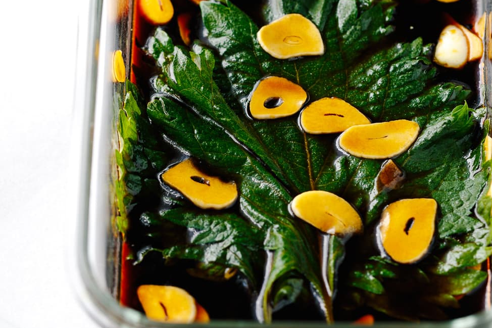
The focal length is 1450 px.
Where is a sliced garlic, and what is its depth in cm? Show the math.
Pixel: (379, 138)
Edge pixels: (337, 145), (418, 133)
Size in pixels = √((418 - 337)² + (145 - 133)²) = 82 px
True size ≈ 2.3 cm
Distance = focal length × true size / size in pixels = 1450 × 2.3 / 82 = 40.7 cm
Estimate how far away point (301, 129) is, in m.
0.41
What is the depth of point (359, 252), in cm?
38.9
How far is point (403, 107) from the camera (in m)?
0.41
